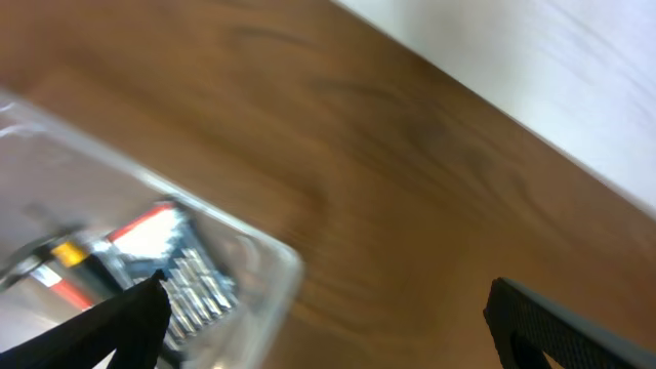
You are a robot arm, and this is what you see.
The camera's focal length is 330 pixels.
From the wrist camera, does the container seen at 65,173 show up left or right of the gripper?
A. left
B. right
A.
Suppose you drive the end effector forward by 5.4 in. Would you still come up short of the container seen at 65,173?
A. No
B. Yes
B.
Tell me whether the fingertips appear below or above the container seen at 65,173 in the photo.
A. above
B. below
B.
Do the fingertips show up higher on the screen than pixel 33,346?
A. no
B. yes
B.
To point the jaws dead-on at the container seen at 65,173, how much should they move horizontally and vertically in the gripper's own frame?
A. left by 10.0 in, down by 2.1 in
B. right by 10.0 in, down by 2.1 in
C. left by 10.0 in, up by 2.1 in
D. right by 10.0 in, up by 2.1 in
A.
